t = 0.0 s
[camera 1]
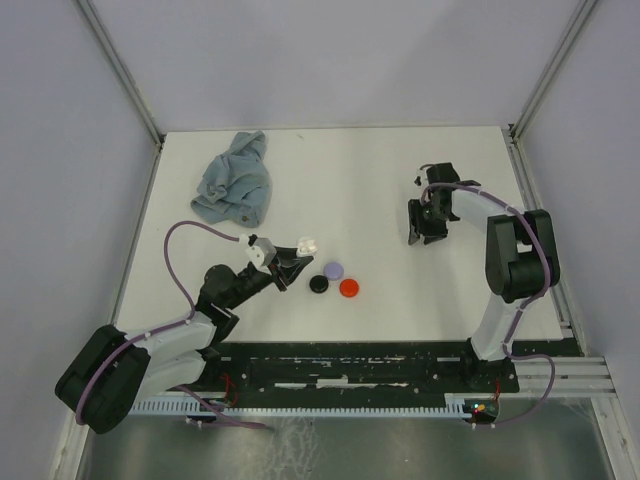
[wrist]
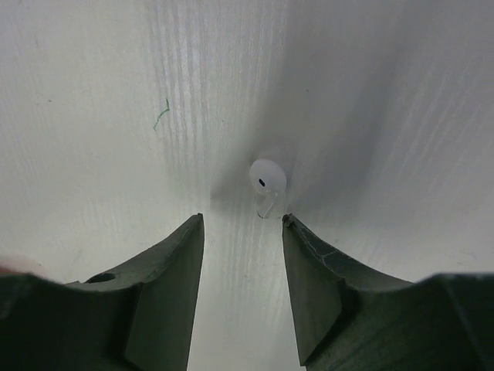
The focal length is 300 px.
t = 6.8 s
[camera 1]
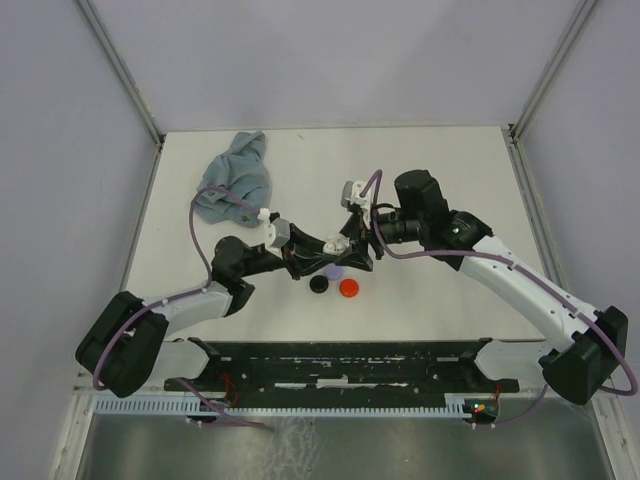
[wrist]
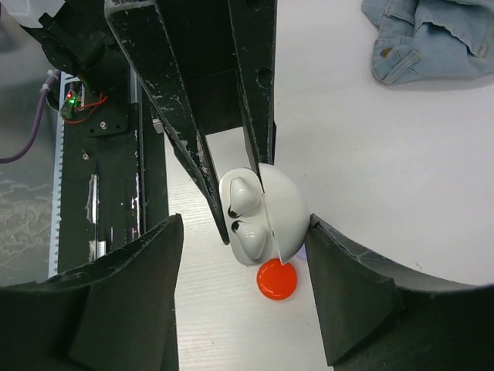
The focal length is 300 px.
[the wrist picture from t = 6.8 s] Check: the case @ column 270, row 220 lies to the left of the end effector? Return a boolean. false
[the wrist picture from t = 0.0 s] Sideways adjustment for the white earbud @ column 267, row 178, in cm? right by 1.1
